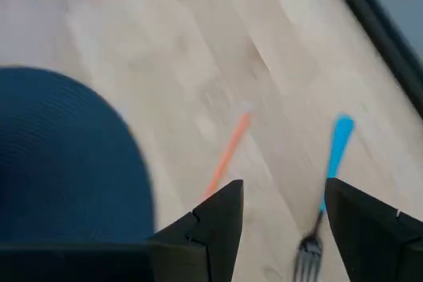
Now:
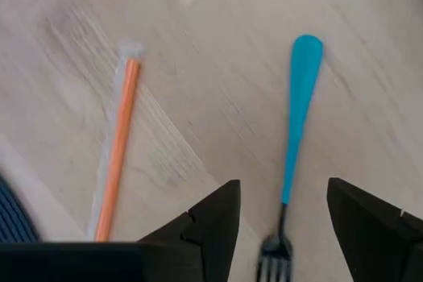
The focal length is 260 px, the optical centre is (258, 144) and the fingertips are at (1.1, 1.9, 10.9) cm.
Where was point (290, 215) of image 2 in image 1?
[324, 220]
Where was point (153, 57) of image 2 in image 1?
[256, 115]
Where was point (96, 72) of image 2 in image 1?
[222, 117]
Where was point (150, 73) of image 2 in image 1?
[253, 124]
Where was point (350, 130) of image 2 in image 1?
[367, 174]
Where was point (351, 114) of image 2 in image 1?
[368, 165]
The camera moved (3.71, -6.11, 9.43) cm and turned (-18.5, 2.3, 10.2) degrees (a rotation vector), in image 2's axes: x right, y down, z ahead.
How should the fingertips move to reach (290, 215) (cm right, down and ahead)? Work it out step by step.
Match in image 1: (324, 220)
Lens distortion: small
Without the rotation = (324, 220) rotated by (18.5, -2.3, -10.2) degrees = (316, 123)
Disparity in y = 123 - 215 = -92 px
Pixels from centre = 123 - 144 = -21 px
Depth = (focal length * move down - pixels from centre * move ahead) / disparity = (260 * (-6.11) - (-21) * 9.43) / (-92) = (-1588.6 - (-198.03)) / (-92) = -1390.57 / (-92) = 15.1 cm
Right of the camera = (x - centre x) * depth / focal length = (290 - 258) * 15.1 / 260 = 1.9 cm
Down from the camera = (y - centre y) * depth / focal length = (215 - 144) * 15.1 / 260 = 4.1 cm
From the fingertips = (right, down, depth) - fingertips = (1.9, 4.1, 15.1) - (1.1, 1.9, 10.9) = (0.8, 2.2, 4.2) cm
If I closed now, would that point be between the fingertips? no
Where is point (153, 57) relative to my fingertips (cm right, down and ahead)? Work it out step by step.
Match in image 1: (256, 115)
Lens distortion: small
Without the rotation = (256, 115) rotated by (18.5, -2.3, -10.2) degrees = (231, 26)
Disparity in x = 231 - 153 = 78 px
Pixels from centre = 231 - 258 = -27 px
Depth = (focal length * move right - pixels from centre * move ahead) / disparity = (260 * 3.71 - (-27) * 9.43) / 78 = (964.6 - (-254.61)) / 78 = 1219.21 / 78 = 15.6 cm
Right of the camera = (x - centre x) * depth / focal length = (153 - 258) * 15.6 / 260 = -6.3 cm
Down from the camera = (y - centre y) * depth / focal length = (57 - 144) * 15.6 / 260 = -5.2 cm
From the fingertips = (right, down, depth) - fingertips = (-6.3, -5.2, 15.6) - (1.1, 1.9, 10.9) = (-7.4, -7.1, 4.7) cm
If I closed now, would that point be between the fingertips? no
